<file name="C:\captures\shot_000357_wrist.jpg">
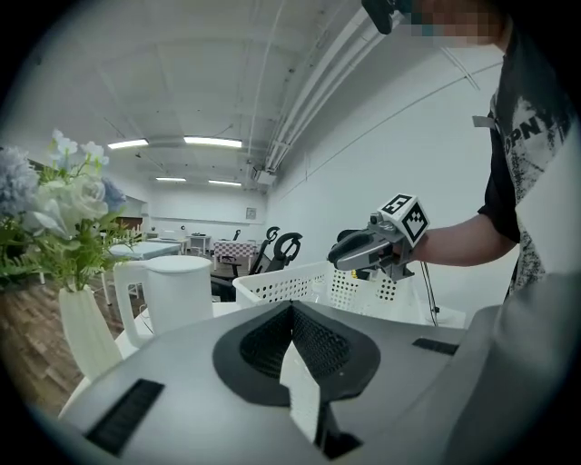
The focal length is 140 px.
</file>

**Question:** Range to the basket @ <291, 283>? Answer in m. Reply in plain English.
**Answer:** It's roughly 0.32 m from the lens.

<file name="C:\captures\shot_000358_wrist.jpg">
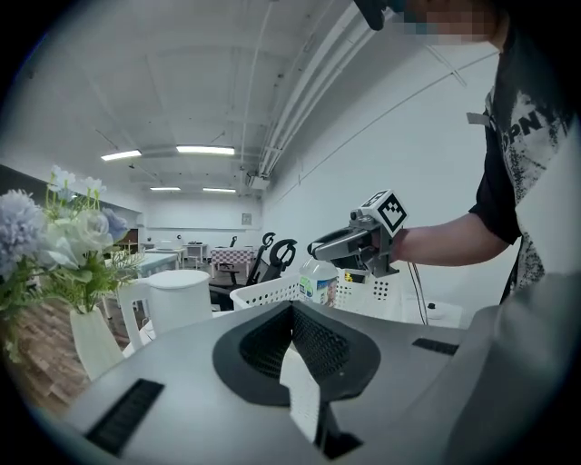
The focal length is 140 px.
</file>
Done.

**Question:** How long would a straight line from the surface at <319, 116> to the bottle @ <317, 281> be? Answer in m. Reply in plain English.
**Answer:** Just about 2.60 m.

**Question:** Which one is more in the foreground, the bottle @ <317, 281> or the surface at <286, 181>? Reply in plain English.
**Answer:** That would be the bottle @ <317, 281>.

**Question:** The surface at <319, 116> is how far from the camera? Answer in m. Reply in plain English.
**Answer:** Around 1.82 m.

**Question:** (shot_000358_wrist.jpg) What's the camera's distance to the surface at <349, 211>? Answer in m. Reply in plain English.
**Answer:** The depth is 1.40 m.

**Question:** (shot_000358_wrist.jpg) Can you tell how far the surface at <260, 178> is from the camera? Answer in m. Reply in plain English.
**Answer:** Estimated at 3.99 m.

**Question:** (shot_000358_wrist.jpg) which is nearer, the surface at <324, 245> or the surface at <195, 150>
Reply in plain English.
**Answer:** That's the surface at <324, 245>.

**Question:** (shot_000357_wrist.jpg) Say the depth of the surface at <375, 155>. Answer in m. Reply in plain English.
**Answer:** Somewhere near 1.09 m.

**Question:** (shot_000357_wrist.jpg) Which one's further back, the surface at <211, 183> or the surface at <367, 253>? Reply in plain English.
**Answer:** The surface at <211, 183> is deeper.

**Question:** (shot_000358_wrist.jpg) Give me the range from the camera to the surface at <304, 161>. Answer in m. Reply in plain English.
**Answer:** That's 2.34 m.

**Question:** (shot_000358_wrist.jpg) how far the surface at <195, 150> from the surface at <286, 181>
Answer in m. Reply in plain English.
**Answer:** Roughly 2.16 m.

